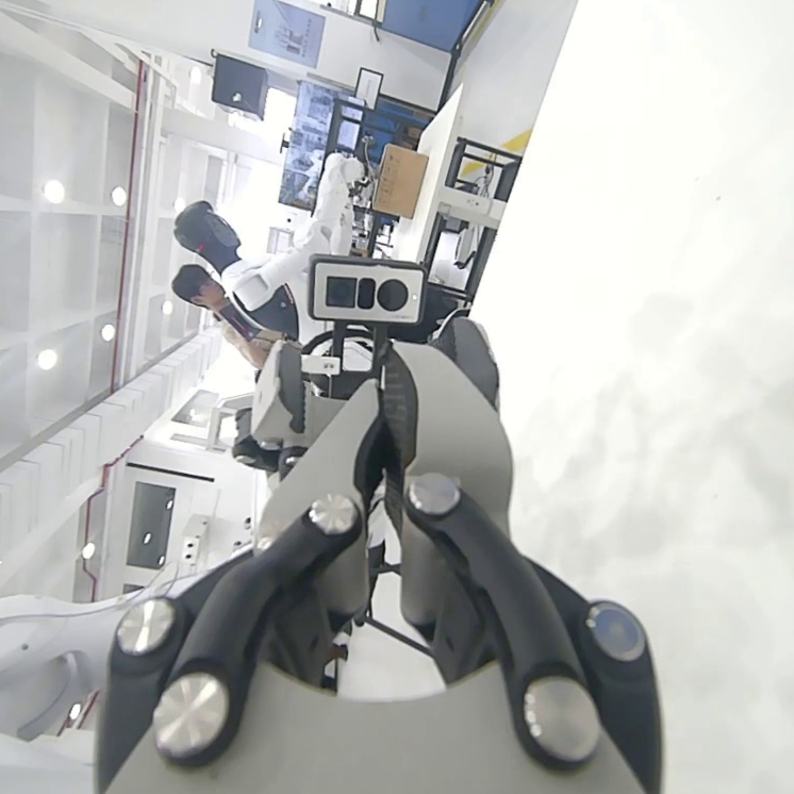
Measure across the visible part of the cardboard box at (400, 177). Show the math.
Actual span ≈ 22.6 cm
Edge pixels: (391, 214), (407, 150)
Span in the image = √((407 − 391)² + (214 − 150)²) = 66 px
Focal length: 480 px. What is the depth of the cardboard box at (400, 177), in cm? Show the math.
Distance from the camera = focal length × actual span ÷ span in the image = 480 × 22.6 ÷ 66 = 164.4 cm
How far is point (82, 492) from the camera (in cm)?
485.8
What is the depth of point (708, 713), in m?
0.195
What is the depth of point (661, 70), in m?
0.342
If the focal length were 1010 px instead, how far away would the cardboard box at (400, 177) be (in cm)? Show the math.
Distance from the camera = focal length × actual span ÷ span in the image = 1010 × 22.6 ÷ 66 = 345.8 cm
